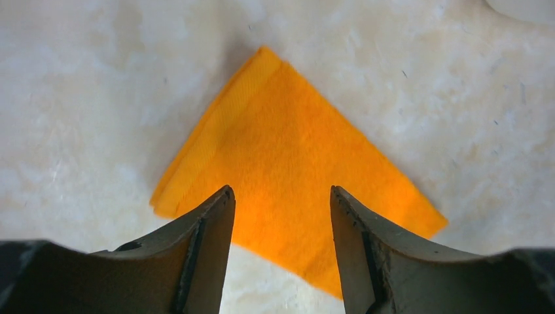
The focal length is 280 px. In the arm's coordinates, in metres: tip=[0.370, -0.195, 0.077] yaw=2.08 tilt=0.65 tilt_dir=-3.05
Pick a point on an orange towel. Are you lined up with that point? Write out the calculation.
Orange towel: pixel (274, 145)
Where the gripper would land if lowered straight down: (256, 160)
Error right in the image ≈ 0.013 m
Error up in the image ≈ 0.010 m
Image right, in the arm's axes = (cos(yaw), sin(yaw)) = (cos(2.08), sin(2.08)) = (-0.487, 0.873)
Image up, in the arm's axes = (-sin(yaw), cos(yaw)) = (-0.873, -0.487)
Move = error right * image right + error up * image up = 0.013 * (-0.487, 0.873) + 0.010 * (-0.873, -0.487) = (-0.015, 0.006) m
Goal = tip + move = (0.370, -0.195) + (-0.015, 0.006) = (0.355, -0.189) m
Distance to move = sqrt((-0.015)^2 + 0.006^2) = 0.016 m
Lined up (within 0.02 m)? 0.016 < 0.02, so yes
